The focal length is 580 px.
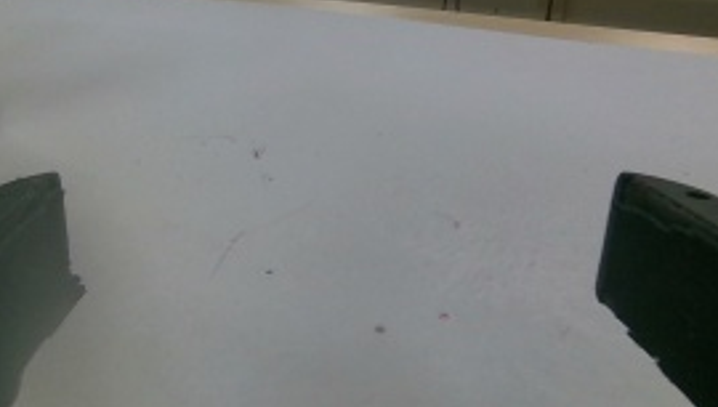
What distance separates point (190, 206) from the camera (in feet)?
0.802

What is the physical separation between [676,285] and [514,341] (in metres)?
0.115

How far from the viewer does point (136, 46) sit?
0.410 meters

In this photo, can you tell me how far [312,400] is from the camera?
0.557 feet

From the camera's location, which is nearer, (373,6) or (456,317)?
(456,317)

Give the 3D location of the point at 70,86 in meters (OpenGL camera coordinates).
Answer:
(-0.187, 0.075, -0.348)

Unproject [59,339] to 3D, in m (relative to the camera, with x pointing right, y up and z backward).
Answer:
(-0.099, -0.045, -0.182)

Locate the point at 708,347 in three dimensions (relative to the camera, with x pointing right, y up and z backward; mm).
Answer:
(42, -17, -79)

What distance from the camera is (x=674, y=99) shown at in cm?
33.7

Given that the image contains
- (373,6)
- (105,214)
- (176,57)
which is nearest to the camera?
(105,214)

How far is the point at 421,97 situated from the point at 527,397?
20.0 cm

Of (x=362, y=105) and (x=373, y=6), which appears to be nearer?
(x=362, y=105)

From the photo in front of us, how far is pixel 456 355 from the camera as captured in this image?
0.609ft

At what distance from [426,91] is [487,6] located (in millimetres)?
1273

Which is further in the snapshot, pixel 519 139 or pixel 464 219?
pixel 519 139

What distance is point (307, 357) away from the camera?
0.596ft

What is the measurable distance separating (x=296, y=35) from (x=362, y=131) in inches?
6.30

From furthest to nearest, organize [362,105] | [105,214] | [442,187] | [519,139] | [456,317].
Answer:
[362,105], [519,139], [442,187], [105,214], [456,317]

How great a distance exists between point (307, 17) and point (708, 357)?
43.0cm

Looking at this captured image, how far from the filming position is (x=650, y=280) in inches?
3.37

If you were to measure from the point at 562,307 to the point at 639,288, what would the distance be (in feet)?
0.398

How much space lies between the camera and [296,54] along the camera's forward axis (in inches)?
15.54

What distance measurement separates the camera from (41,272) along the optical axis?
0.077 meters
